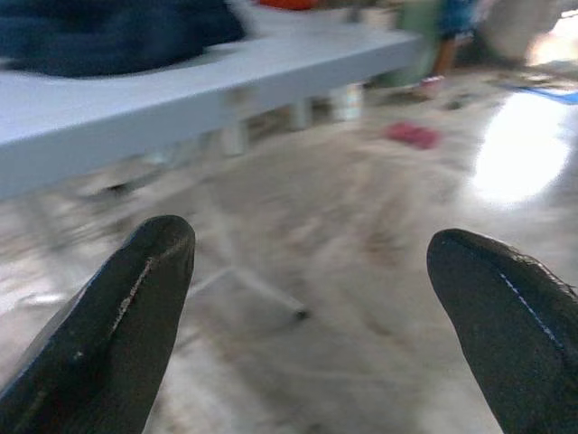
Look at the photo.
(1) What's the camera's distance to the spot at 479,259?
Solution: 7.9 centimeters from the camera.
(2) Give the depth of the spot at 144,64 relative to the camera.
Solution: 38.0 centimeters.
(3) Depth to the spot at 17,287, please.
Solution: 107.4 centimeters or so.
(4) What is the distance between the camera and the spot at 163,257?
Solution: Its depth is about 7.8 centimeters.
(5) Estimate depth: the spot at 358,401.
Solution: 85.2 centimeters or so.
(6) What is the distance between the camera and the spot at 208,32?
Solution: Close to 47.6 centimeters.
